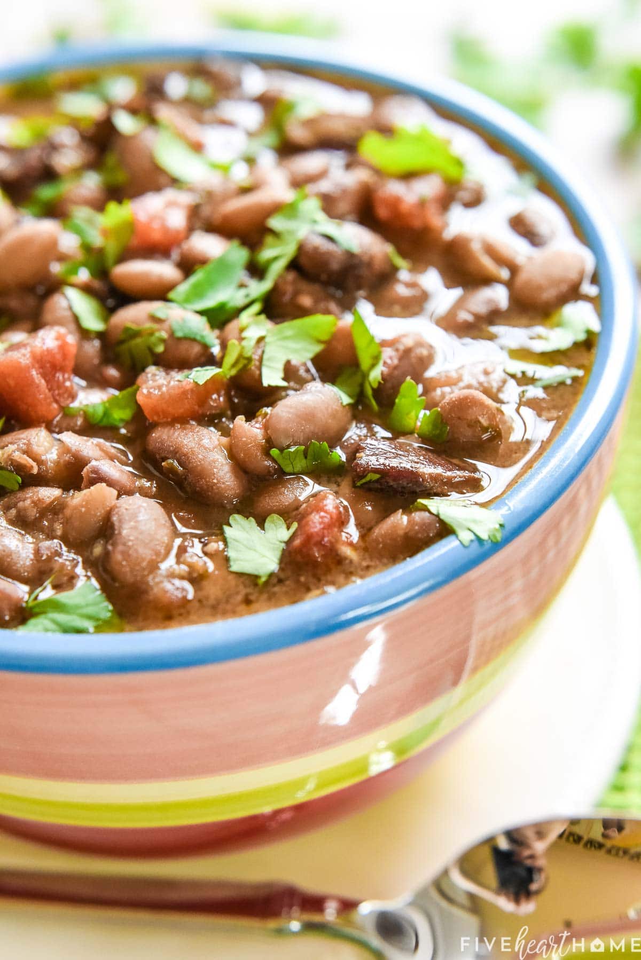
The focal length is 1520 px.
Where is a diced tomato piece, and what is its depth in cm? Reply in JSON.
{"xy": [179, 395], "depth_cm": 26.4}
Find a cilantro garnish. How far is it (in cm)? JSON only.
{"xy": [411, 154], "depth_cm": 32.1}
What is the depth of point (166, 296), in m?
0.29
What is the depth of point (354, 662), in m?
0.24
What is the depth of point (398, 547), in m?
0.24
